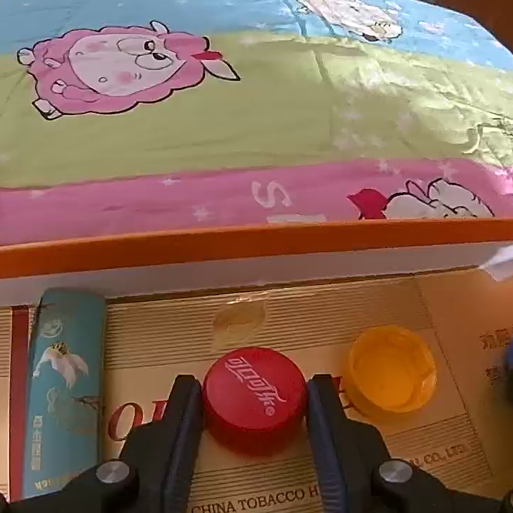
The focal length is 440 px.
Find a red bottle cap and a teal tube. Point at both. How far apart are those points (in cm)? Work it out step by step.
Red bottle cap: pixel (256, 399), depth ≈ 11.7 cm
Teal tube: pixel (66, 391), depth ≈ 11.1 cm
Difference in the image plane ≈ 5.3 cm
Depth difference = 11.7 − 11.1 = 0.6 cm
Distance = √(difference in the image plane² + depth difference²) = √(5.3² + 0.6²) = 5.3 cm
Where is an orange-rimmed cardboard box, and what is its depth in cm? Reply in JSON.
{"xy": [247, 237], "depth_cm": 13.0}
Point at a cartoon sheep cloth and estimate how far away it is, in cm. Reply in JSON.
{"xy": [190, 112], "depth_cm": 20.6}
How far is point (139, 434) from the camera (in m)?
0.093
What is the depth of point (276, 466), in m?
0.121
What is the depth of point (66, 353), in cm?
11.7
